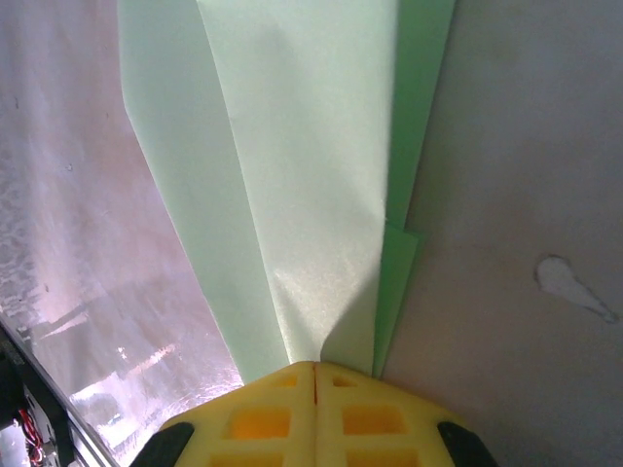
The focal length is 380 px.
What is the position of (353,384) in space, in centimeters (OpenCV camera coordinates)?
(0.9, 3.0, 7.8)

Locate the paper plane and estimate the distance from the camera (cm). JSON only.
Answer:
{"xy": [311, 175], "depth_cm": 8.0}

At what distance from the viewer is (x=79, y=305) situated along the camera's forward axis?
0.20 metres

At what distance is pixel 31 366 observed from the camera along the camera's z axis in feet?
1.03

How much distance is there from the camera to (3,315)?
0.34 metres

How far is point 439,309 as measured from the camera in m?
0.07

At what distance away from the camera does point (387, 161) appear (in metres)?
0.07

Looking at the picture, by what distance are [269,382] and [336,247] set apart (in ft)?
0.10

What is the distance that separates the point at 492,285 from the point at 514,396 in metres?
0.02

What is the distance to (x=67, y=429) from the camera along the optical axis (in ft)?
0.94

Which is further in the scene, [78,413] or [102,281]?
[78,413]

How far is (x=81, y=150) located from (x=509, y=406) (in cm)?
16.4

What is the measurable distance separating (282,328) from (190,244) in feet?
0.13

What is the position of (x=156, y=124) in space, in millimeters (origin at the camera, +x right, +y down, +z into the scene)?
(-46, -34, 112)

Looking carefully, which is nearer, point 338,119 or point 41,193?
point 338,119

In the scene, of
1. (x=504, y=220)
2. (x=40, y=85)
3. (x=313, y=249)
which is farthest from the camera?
(x=40, y=85)

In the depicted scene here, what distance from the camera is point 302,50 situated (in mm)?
74

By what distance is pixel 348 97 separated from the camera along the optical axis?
7.0cm
